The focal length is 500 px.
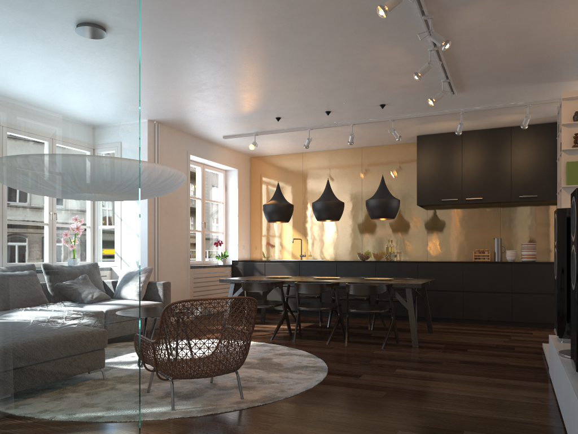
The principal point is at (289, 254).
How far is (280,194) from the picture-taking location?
655 cm

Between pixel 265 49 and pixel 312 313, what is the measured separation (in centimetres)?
461

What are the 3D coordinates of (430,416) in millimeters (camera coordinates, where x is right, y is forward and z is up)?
(866, 3046, -985)

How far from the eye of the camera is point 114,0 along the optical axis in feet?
7.85

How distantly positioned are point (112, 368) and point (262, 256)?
679cm

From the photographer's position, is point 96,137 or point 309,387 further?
point 309,387

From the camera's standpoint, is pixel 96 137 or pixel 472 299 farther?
pixel 472 299

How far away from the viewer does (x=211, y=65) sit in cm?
477

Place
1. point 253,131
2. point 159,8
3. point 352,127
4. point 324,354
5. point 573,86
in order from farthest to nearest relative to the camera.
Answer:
point 253,131, point 352,127, point 573,86, point 324,354, point 159,8

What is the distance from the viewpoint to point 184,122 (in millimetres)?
6813

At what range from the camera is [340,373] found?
413 cm

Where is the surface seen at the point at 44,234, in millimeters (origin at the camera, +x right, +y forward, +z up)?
(-1265, 2586, 105)

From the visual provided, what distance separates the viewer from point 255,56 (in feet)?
14.9

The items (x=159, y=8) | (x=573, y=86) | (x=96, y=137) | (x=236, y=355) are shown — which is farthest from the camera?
(x=573, y=86)

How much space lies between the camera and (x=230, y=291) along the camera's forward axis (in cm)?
631

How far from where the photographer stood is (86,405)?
2467 mm

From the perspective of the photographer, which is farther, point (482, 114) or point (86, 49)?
point (482, 114)

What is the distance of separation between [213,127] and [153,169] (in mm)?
3686

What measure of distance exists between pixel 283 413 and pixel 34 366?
4.74 feet

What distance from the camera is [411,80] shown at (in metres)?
5.18

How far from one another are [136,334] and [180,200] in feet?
17.1

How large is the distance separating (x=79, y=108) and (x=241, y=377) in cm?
237

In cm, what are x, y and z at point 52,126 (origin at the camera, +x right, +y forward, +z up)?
(-122, 256, 66)
